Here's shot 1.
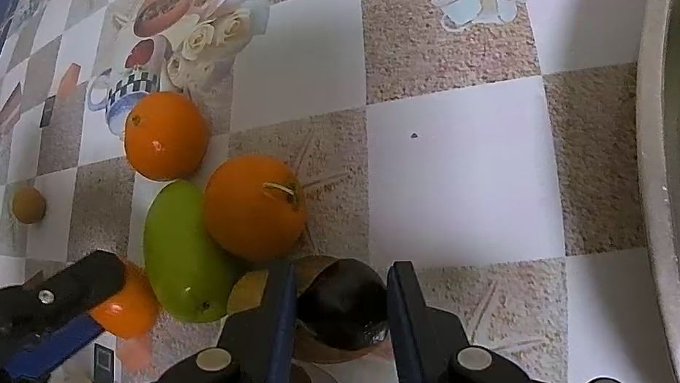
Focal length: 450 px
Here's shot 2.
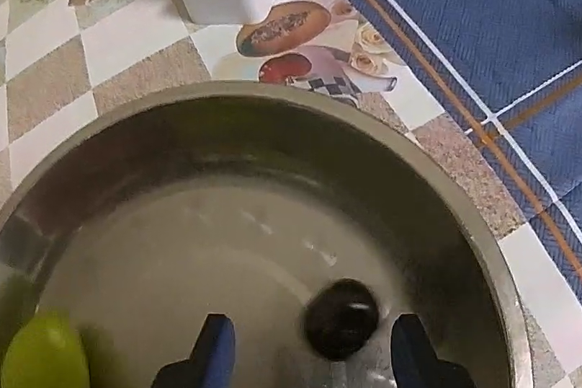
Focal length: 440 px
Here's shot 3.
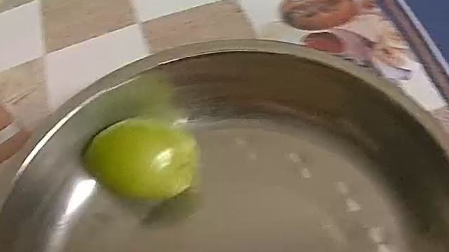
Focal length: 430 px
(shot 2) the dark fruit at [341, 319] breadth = 3.2 centimetres
